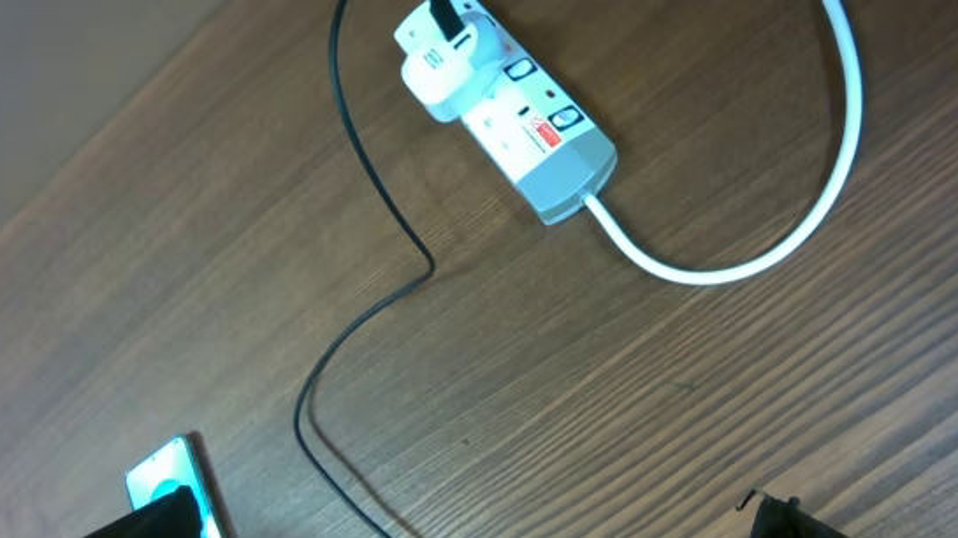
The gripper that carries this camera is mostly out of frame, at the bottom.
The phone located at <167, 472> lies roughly 0.43m from the fingertips.
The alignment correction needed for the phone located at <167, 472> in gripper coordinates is 0.24m left and 0.22m down.
